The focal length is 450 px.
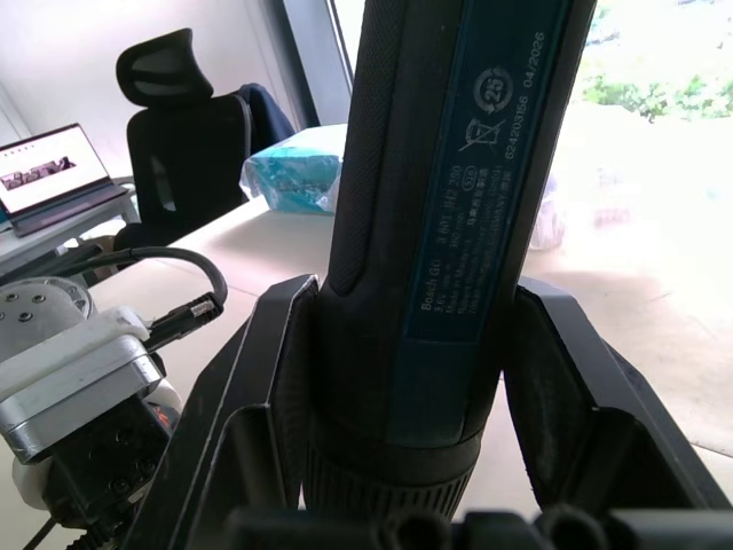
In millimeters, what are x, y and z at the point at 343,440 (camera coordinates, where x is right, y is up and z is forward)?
(-4, -31, 83)

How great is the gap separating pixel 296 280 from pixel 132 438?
10.7cm

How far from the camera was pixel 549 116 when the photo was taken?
6.3 centimetres

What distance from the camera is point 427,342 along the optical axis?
0.072 m

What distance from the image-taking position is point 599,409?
5.9 centimetres

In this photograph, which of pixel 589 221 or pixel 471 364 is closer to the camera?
pixel 471 364

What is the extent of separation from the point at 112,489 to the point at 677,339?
0.314 metres

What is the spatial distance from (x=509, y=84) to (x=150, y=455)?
6.24 inches

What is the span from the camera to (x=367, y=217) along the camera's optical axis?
0.069 m

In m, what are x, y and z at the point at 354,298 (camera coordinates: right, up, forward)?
(-0.002, -0.004, 0.074)

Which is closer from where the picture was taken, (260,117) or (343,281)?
(343,281)

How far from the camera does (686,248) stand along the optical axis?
1.171 ft

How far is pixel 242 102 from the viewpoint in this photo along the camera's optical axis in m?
1.044

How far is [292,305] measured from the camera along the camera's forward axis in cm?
7.6

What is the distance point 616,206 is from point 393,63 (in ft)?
1.395

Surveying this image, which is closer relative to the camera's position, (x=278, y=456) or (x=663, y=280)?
(x=278, y=456)

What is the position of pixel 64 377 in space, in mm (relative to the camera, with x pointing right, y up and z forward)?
(-81, -29, 120)

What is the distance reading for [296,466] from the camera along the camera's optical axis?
0.070 metres

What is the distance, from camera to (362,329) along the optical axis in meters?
0.074

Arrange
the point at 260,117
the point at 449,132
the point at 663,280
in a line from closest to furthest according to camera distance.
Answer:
the point at 449,132, the point at 663,280, the point at 260,117

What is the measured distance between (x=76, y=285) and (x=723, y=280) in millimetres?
412

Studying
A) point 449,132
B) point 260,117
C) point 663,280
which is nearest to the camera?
point 449,132
